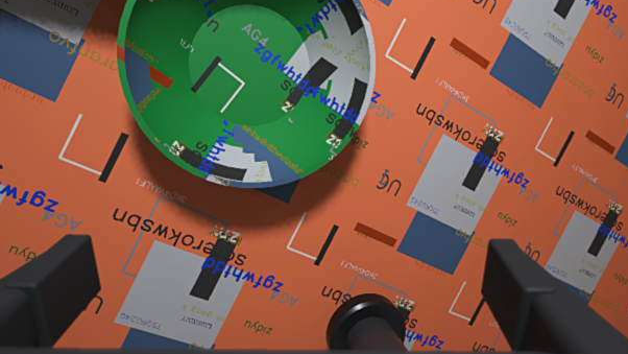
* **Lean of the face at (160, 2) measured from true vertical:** 34°
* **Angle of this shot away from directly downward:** 19°
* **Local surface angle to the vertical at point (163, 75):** 40°
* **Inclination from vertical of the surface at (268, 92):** 90°
